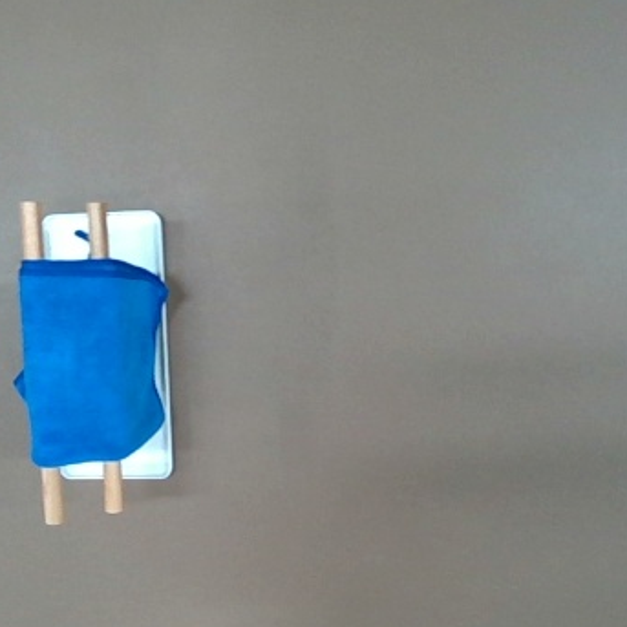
How much does the blue towel at (92, 311) measure along its longest side? Answer in a sentence.
At its longest, the blue towel at (92, 311) measures roughly 15.1 cm.

Quick one: the white tray at (132, 231) or the blue towel at (92, 311), which is farther out from the camera? Answer in a sentence.
Of the blue towel at (92, 311) and the white tray at (132, 231), the camera is farther from the white tray.

The blue towel at (92, 311) from the white tray at (132, 231), distance? Answer in a sentence.
The 3D distance between the blue towel at (92, 311) and the white tray at (132, 231) comes to 12.9 cm.

